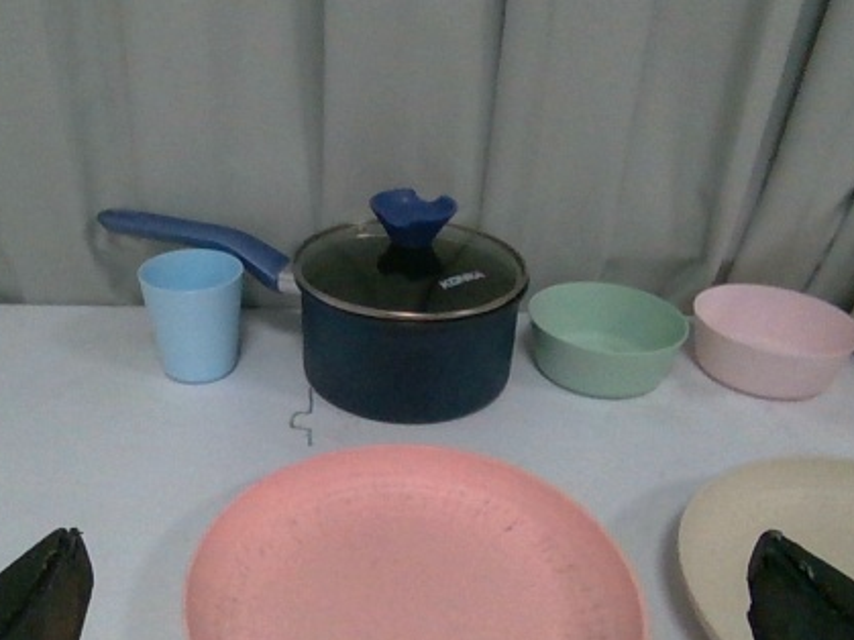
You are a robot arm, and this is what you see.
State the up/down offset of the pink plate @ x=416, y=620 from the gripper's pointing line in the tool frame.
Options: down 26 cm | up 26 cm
down 26 cm
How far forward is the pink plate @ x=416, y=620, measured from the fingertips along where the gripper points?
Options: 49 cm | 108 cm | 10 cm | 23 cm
23 cm
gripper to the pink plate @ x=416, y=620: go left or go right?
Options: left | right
right
